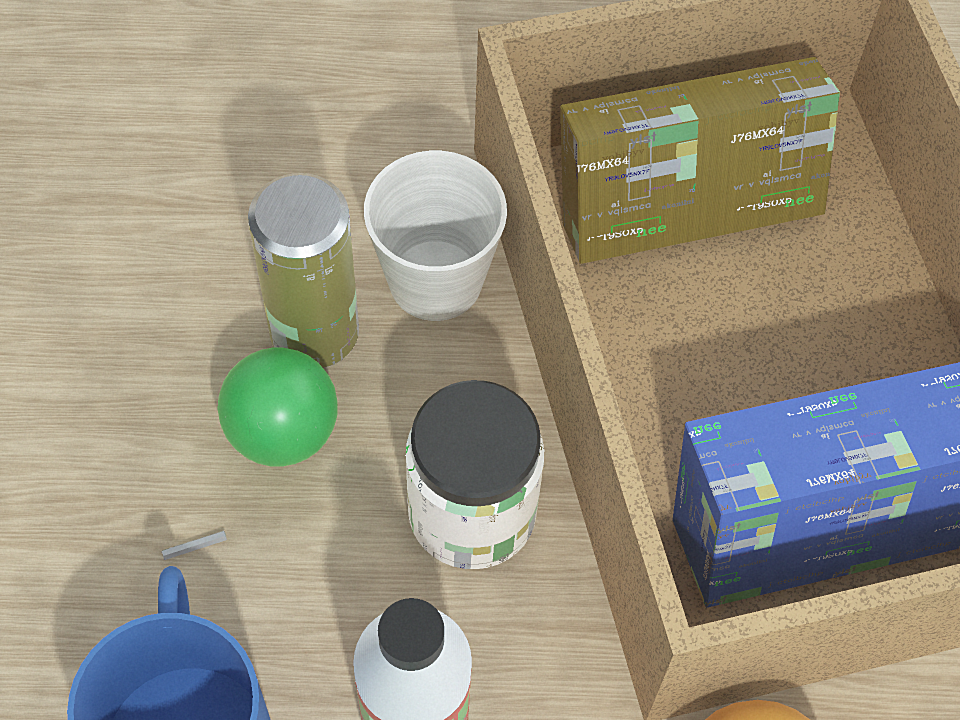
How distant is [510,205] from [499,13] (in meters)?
0.200

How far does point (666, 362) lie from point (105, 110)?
39.4 cm

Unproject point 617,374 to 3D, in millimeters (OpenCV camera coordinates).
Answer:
(81, 9, 970)

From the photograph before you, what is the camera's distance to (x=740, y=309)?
99.3 cm

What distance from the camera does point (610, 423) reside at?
0.826 metres

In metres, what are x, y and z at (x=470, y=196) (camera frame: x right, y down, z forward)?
(-0.006, -0.096, 0.967)

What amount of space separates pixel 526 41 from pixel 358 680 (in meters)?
0.383

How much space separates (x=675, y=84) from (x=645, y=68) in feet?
0.128

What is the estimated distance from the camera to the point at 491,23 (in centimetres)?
109.3

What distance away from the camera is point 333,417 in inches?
35.98

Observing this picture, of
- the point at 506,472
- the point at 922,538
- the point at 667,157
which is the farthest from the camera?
the point at 667,157

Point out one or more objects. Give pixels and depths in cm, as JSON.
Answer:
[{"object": "bottle", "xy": [413, 665], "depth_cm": 73.5}, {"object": "box", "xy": [697, 158], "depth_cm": 95.7}]

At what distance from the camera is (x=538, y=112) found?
3.306ft

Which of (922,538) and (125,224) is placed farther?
(125,224)

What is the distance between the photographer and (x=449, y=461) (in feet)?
2.735

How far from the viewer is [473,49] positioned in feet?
3.553

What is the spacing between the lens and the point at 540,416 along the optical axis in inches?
37.79

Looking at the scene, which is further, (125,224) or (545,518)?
(125,224)
